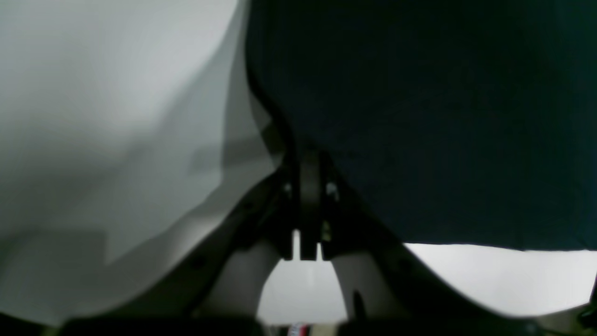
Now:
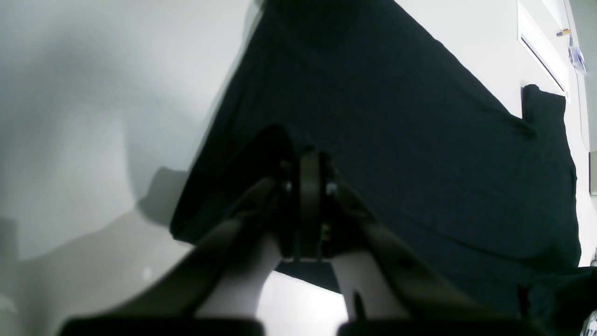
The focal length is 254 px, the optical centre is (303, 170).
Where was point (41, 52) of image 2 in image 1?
out of view
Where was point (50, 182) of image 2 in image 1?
out of view
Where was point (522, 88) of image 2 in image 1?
out of view
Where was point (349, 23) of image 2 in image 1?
out of view
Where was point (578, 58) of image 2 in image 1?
out of view
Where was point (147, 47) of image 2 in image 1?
out of view
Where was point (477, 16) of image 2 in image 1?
out of view
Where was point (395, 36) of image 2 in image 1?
out of view
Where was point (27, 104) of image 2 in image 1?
out of view
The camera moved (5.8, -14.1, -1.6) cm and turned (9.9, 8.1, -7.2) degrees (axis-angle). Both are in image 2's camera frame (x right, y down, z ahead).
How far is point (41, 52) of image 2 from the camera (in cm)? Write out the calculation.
Same point in image 1: out of view, so can't triangulate
Depth ≈ 15.2 cm
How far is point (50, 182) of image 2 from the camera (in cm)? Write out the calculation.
Same point in image 1: out of view, so can't triangulate
Depth ≈ 14.8 cm
